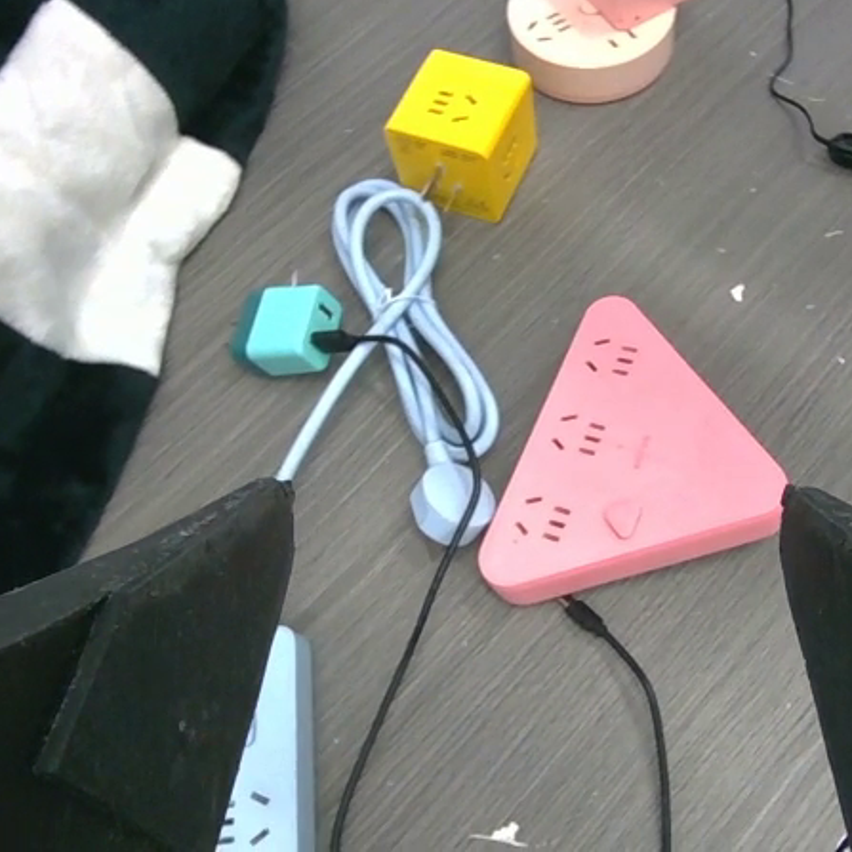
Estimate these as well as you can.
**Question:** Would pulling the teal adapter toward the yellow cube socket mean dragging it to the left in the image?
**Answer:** no

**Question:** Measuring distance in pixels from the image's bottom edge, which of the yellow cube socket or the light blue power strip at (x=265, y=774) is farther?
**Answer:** the yellow cube socket

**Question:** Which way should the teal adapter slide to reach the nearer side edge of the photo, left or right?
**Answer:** left

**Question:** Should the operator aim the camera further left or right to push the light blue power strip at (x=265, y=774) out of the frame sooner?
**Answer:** right

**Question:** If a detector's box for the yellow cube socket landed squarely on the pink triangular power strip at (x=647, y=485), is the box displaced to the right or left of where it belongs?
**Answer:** right

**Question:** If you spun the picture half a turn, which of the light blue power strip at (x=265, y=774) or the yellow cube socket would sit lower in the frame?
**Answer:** the yellow cube socket

